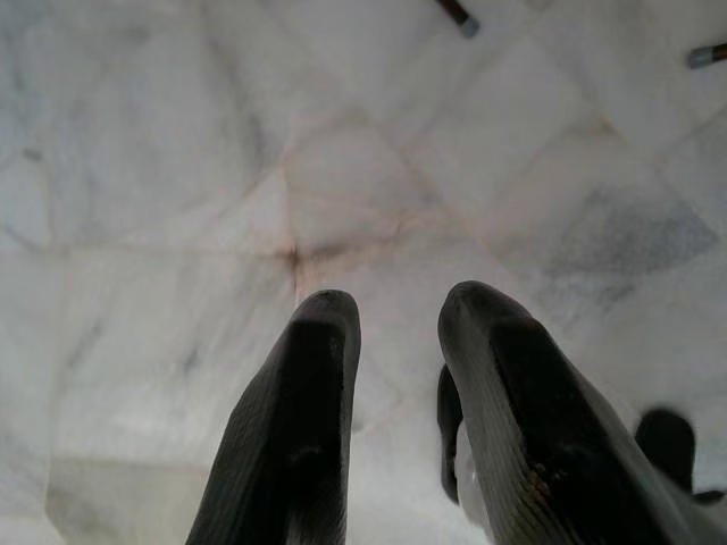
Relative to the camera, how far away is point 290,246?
0.694m

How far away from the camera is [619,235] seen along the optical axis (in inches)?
25.51

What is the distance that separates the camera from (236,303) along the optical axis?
2.280ft

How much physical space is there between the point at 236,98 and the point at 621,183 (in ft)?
1.965

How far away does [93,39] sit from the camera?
0.831 m

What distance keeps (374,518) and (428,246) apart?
39.0 centimetres

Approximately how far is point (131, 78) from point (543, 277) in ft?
2.508

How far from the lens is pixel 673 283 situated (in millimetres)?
637

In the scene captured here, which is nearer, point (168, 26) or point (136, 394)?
point (136, 394)

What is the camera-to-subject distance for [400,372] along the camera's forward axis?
0.660 metres

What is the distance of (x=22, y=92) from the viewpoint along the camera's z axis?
32.83 inches

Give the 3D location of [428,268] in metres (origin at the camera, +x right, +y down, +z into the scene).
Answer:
(0.088, -0.006, 0.669)

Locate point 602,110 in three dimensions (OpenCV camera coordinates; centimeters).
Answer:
(33.9, -23.4, 66.7)

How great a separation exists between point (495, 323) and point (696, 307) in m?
0.704

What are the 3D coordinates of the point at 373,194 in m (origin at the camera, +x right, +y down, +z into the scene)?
(0.008, -0.115, 0.689)

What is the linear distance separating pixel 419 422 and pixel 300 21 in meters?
0.665

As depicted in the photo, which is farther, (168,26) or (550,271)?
(168,26)

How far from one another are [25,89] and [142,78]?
22.6cm

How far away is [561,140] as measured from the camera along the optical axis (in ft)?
2.189

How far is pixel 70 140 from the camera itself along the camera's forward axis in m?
0.809

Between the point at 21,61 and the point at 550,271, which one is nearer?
the point at 550,271
